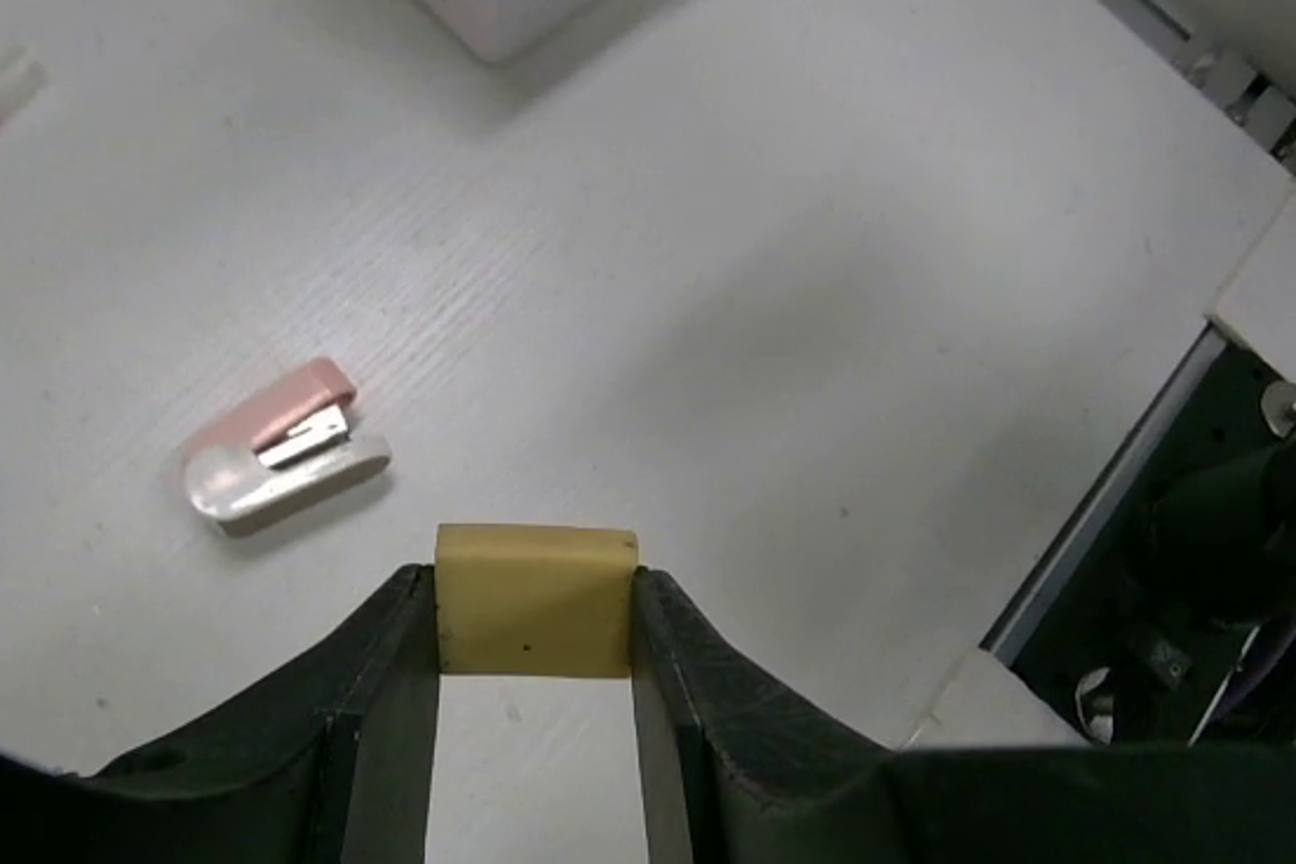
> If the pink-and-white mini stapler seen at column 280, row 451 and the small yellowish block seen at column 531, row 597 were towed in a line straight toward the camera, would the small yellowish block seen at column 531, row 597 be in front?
Yes
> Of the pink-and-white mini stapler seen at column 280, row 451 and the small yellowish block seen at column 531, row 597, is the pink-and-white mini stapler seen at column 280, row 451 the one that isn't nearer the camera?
Yes
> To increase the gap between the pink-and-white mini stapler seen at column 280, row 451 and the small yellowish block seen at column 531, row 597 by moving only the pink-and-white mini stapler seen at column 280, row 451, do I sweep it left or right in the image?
Left
